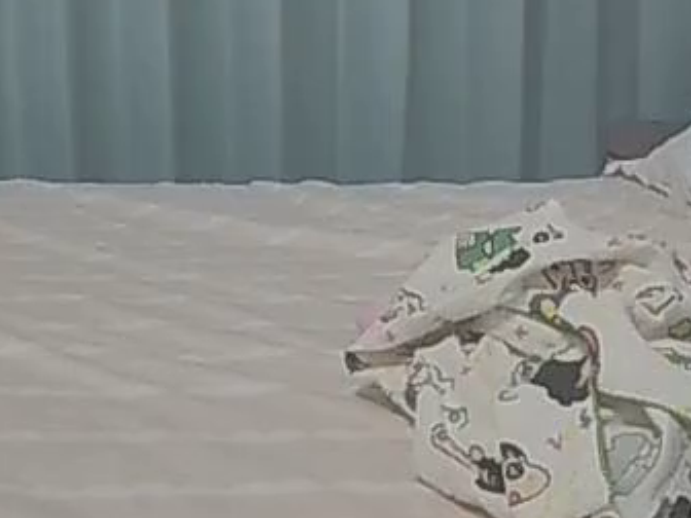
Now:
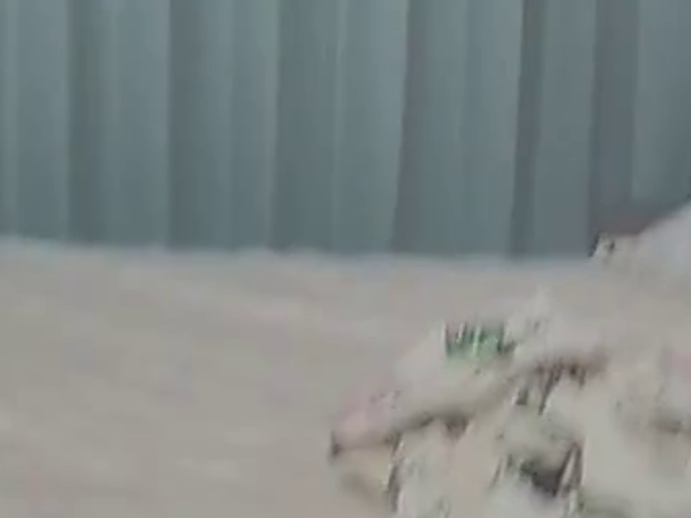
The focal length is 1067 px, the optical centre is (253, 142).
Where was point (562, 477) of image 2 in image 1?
[578, 381]
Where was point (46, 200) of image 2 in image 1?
[50, 142]
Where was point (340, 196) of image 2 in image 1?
[346, 125]
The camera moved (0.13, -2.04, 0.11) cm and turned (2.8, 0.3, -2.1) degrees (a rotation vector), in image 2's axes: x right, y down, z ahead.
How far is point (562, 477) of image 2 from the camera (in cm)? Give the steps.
Match in image 1: (578, 381)
Lens distortion: too large to triangulate
Depth ≈ 57.6 cm
